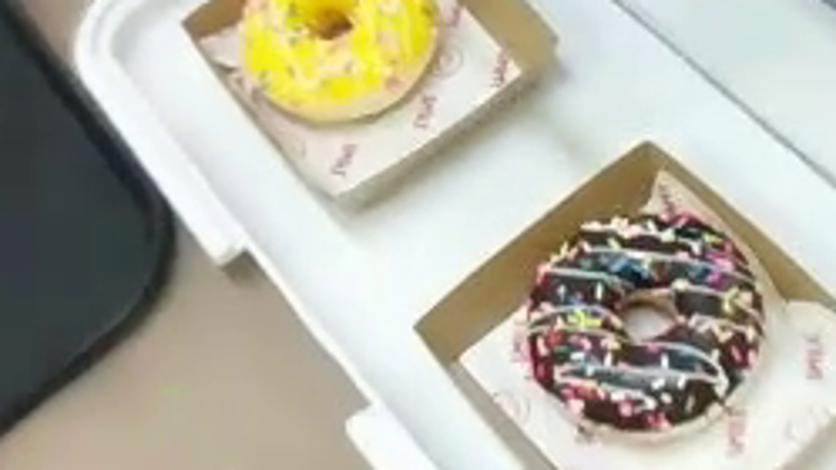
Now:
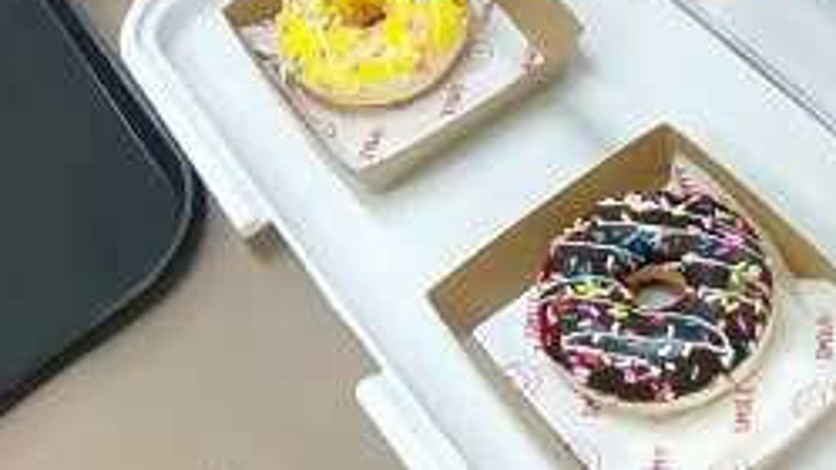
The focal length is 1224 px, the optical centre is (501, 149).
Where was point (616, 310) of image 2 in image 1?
[608, 341]
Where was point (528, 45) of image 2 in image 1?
[500, 51]
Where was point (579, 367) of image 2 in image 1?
[573, 399]
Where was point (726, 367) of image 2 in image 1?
[721, 396]
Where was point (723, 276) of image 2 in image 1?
[715, 304]
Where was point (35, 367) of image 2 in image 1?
[11, 401]
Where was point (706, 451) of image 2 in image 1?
out of view
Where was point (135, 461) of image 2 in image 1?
out of view
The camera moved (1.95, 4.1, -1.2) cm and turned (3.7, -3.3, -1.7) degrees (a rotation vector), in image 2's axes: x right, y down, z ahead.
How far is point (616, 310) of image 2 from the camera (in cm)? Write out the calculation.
In image 1: (608, 341)
Lens distortion: small
Corrected for the turn = (608, 341) rotated by (-3.7, 3.3, 1.7) degrees = (674, 429)
Disparity in y = 429 - 310 = 119 px
Pixels from centre = 429 - 149 = 280 px
Depth = (focal length × move down - pixels from centre × move ahead) / disparity = (1224 × 4.1 - 280 × (-1.2)) / 119 = (5018.4 - (-336)) / 119 = 5354.4 / 119 = 45.0 cm
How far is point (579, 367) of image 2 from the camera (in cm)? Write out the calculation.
In image 1: (573, 399)
Lens distortion: small
Corrected for the turn = (573, 399) rotated by (-3.7, 3.3, 1.7) degrees = (637, 487)
Disparity in y = 487 - 367 = 120 px
Pixels from centre = 487 - 149 = 338 px
Depth = (focal length × move down - pixels from centre × move ahead) / disparity = (1224 × 4.1 - 338 × (-1.2)) / 120 = (5018.4 - (-405.6)) / 120 = 5424 / 120 = 45.2 cm
